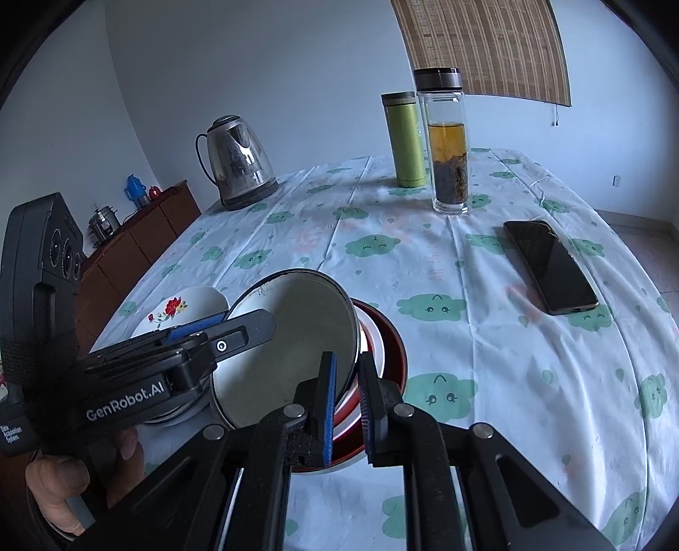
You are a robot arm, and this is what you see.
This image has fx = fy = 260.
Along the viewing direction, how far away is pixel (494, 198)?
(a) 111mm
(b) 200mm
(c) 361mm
c

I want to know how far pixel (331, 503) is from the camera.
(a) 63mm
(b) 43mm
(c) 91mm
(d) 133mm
d

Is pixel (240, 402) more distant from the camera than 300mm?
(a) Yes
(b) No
b

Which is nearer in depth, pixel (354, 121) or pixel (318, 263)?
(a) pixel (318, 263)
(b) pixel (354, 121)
a

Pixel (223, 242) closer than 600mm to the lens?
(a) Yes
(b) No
a

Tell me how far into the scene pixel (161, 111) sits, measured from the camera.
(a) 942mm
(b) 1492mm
b

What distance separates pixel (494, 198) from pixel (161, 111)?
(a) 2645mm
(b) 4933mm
a

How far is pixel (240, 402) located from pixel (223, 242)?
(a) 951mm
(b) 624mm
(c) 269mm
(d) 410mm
d

